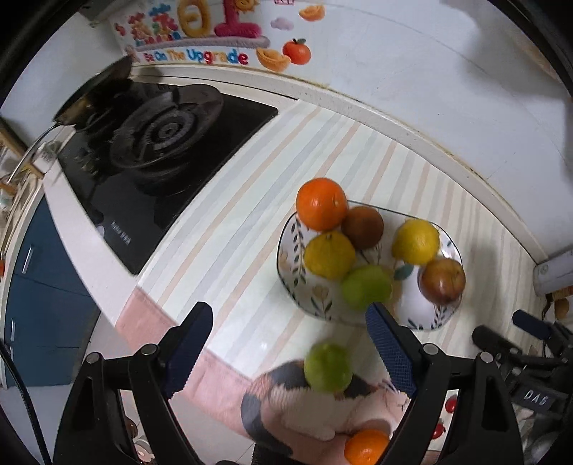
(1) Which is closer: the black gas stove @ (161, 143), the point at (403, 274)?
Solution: That's the point at (403, 274).
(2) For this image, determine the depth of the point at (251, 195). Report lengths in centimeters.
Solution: Roughly 32 cm from the viewpoint.
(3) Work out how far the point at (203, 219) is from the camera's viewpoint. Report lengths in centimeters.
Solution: Its depth is about 31 cm.
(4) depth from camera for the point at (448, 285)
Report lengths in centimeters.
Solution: The camera is 21 cm from the point at (448, 285).
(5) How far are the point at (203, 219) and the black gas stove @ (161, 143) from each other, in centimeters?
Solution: They're about 19 cm apart.
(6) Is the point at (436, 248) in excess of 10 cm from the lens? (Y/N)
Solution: Y.
